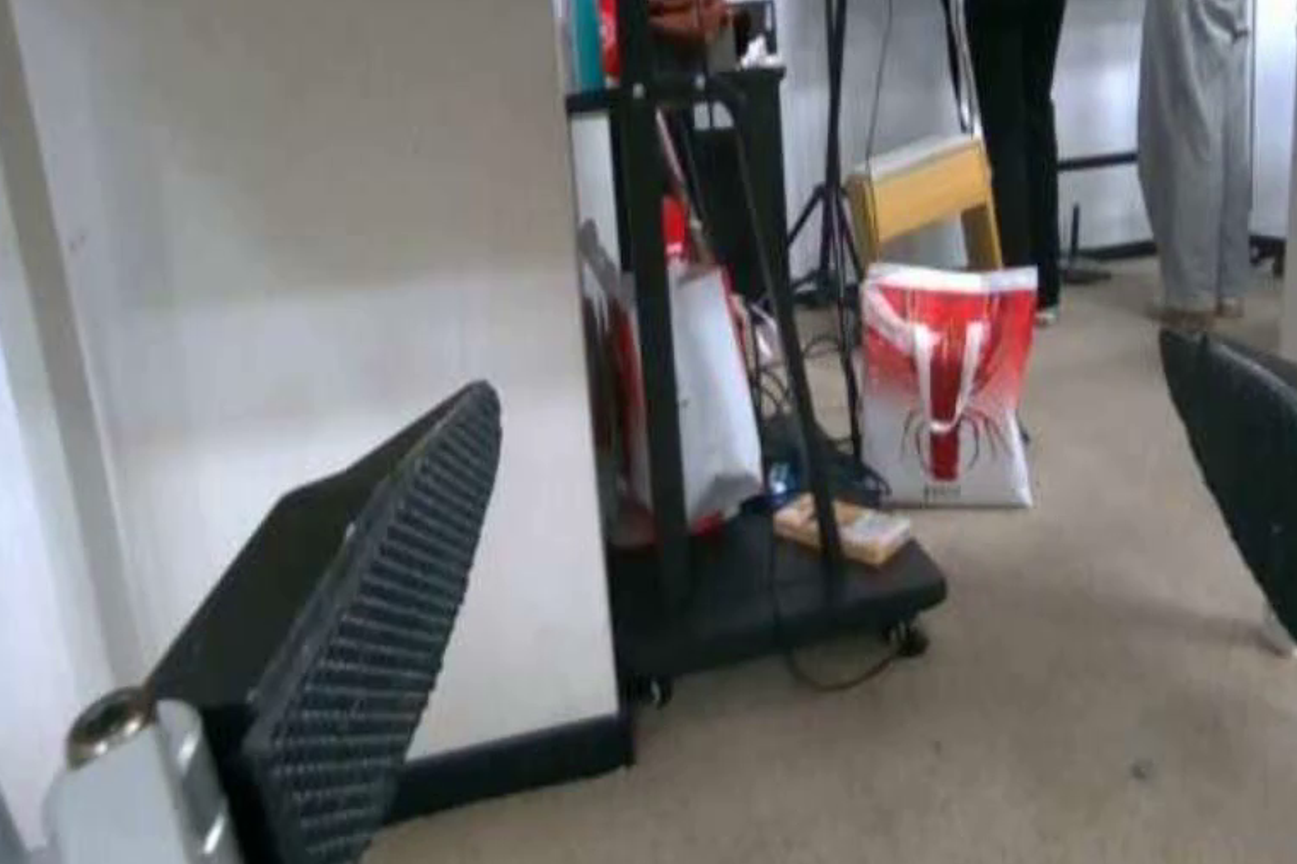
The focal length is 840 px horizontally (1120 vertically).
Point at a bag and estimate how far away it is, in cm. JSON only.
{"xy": [946, 335], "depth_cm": 137.6}
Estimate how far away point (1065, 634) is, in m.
1.070
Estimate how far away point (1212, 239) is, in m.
2.277
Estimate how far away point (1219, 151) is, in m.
2.262
